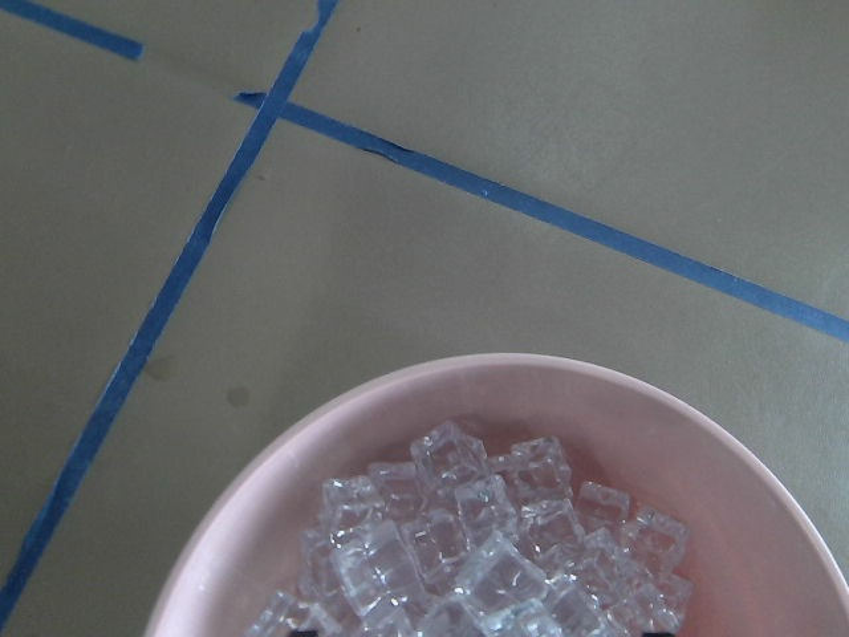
The ice at (600, 504) has a width of 20 mm.
The z-distance from the camera to the ice at (600, 504) is 231 mm.
